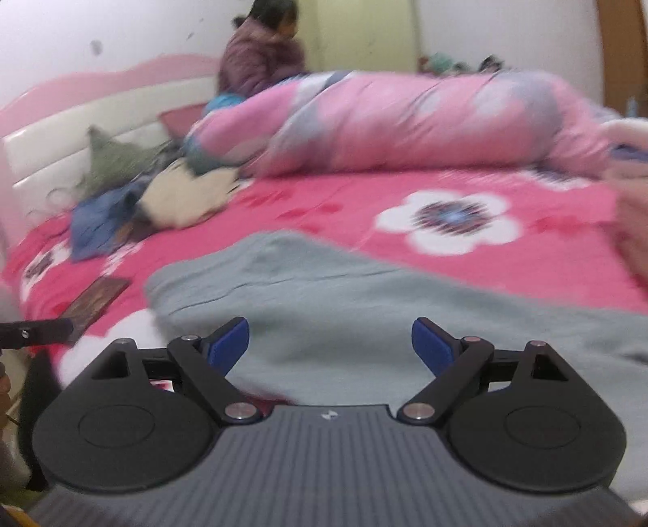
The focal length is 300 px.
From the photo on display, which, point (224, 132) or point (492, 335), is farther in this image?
point (224, 132)

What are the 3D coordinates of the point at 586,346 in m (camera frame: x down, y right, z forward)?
(0.075, 0.218, 0.183)

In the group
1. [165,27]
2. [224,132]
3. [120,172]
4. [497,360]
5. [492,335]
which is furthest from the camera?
[165,27]

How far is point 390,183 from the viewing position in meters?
0.60

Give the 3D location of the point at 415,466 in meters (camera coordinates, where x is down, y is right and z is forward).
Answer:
(0.035, 0.014, 0.041)

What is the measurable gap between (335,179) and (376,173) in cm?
9.4

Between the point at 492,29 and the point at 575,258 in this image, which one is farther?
the point at 492,29

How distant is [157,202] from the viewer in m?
0.55

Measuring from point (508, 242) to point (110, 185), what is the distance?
1123 mm

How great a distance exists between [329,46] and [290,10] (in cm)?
129.9

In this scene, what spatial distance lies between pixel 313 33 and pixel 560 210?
91.30 inches

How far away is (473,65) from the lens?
1.87 meters

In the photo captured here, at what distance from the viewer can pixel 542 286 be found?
27.3 centimetres

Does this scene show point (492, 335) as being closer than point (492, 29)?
Yes

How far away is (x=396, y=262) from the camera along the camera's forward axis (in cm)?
35.0

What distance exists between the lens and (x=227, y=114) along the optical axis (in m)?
0.67

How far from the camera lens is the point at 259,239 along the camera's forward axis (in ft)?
1.18

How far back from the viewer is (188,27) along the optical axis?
1.28 meters

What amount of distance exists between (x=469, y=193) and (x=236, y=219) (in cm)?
42.7

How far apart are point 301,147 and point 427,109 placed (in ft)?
0.98

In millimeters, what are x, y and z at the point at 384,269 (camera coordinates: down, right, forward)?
(11, 53, 299)

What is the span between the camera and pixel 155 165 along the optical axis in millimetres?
686

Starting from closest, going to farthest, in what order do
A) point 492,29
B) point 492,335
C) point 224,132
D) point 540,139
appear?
1. point 492,335
2. point 540,139
3. point 224,132
4. point 492,29
